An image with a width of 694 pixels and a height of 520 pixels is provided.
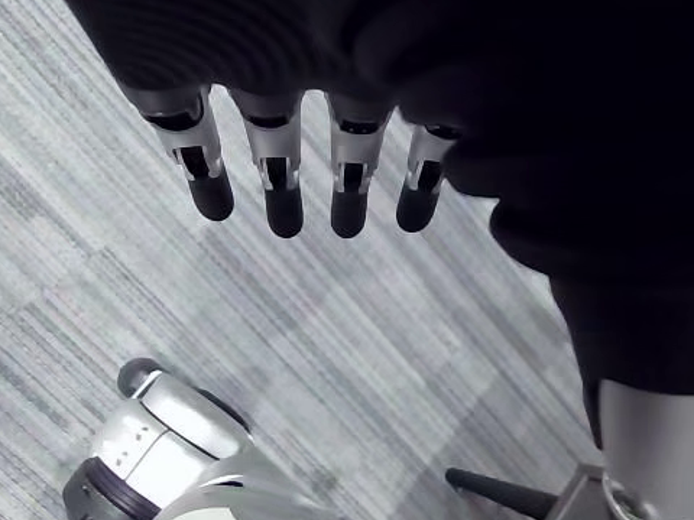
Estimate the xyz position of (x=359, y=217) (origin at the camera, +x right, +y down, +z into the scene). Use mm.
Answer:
(5, -17, 177)

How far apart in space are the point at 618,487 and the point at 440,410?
68.8 centimetres

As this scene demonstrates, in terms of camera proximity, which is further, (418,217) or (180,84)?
(418,217)

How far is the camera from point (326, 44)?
0.070 meters

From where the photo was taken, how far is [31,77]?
57.6cm

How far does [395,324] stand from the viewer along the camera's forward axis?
0.711 meters

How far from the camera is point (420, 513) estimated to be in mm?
691

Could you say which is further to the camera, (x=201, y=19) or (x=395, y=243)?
(x=395, y=243)

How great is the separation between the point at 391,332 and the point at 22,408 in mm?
493

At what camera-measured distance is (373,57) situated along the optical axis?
6.2cm

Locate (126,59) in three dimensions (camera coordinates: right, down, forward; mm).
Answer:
(-40, -36, 84)

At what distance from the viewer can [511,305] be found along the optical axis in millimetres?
796

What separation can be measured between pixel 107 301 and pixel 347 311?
327mm

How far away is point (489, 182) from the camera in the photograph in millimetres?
65

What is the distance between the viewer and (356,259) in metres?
0.700

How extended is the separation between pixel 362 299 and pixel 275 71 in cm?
62.3

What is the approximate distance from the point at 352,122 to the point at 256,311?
531mm

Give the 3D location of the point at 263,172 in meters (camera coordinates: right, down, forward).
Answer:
(-0.033, -0.035, 0.179)

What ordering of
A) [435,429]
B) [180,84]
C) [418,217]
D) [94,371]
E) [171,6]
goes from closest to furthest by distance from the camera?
[171,6] → [180,84] → [418,217] → [94,371] → [435,429]

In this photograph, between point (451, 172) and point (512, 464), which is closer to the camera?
point (451, 172)

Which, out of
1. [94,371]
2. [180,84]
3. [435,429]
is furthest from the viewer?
[435,429]

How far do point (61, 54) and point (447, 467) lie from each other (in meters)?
0.821

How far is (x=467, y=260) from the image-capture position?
773 mm
